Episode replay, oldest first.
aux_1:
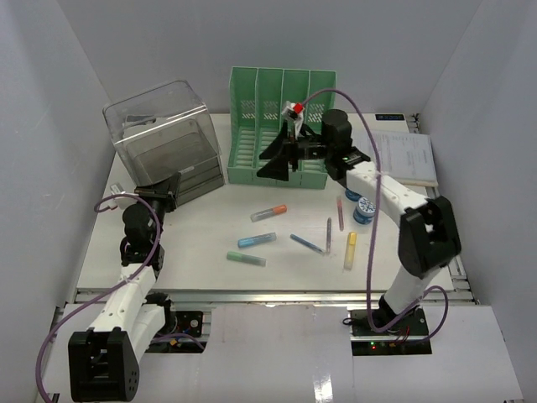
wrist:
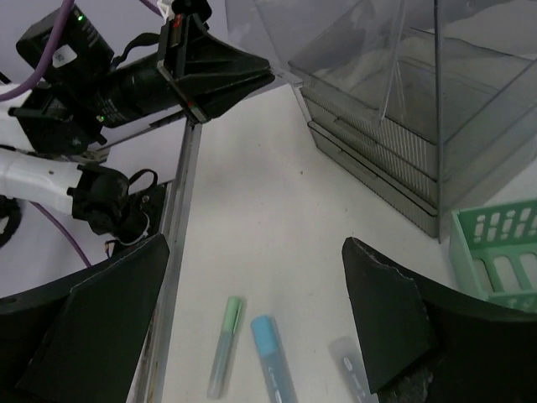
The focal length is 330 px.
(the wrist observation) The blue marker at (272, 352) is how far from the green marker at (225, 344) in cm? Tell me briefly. Around 6.3 centimeters.
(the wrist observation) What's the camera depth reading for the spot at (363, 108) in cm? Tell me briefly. About 31.5 centimeters from the camera.
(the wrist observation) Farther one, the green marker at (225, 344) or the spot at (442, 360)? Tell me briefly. Probably the green marker at (225, 344).
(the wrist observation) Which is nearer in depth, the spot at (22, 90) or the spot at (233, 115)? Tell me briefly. Going with the spot at (22, 90).
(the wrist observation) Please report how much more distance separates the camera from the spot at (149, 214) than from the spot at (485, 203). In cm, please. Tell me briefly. Estimated 21.4 centimeters.
